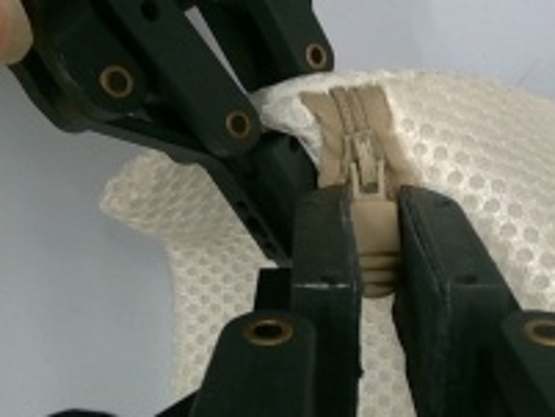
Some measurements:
What depth does the camera see the spot at (48, 252) at? Roughly is fine. Reply in plain English.
Roughly 0.17 metres from the viewpoint.
the depth at the slider near (360, 156)? Roughly is fine. Reply in plain English.
I'd say 0.09 metres.
Which has the lower depth value, the spot at (208, 313) or the spot at (318, 327)? Reply in plain English.
The closer one is the spot at (318, 327).
For this image, determine the depth of the spot at (156, 175). Roughly is fine. Reply in plain English.
I'd say 0.14 metres.
What distance is the spot at (401, 92) from the camera at? Roughly is fine. Reply in plain English.
The spot at (401, 92) sits about 0.09 metres away.
From this vantage point, how far off is the spot at (158, 131)? Roughly is fine. Reply in plain English.
0.11 metres or so.
Give me the depth of the spot at (266, 86). Roughly is fine. Reply in plain English.
Roughly 0.12 metres.
